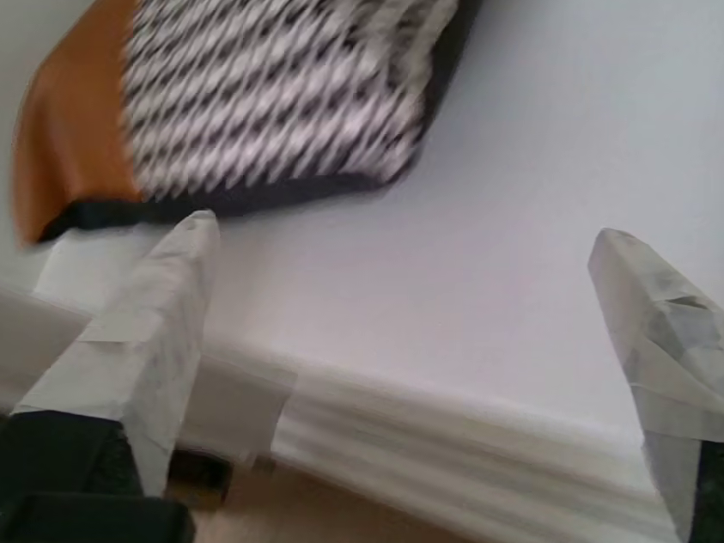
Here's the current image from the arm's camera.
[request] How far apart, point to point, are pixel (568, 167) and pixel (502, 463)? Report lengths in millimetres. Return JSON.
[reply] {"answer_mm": 531}
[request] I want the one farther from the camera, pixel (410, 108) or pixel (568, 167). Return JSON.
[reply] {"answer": "pixel (568, 167)"}
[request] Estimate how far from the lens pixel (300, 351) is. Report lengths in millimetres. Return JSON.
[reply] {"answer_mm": 346}
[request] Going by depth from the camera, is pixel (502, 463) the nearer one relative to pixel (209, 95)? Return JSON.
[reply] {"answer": false}
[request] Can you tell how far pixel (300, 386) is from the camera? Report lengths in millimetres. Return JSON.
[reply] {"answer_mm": 946}
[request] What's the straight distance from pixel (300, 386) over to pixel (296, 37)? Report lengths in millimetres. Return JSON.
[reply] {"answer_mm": 758}
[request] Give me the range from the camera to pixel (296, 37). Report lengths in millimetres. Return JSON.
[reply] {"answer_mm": 255}
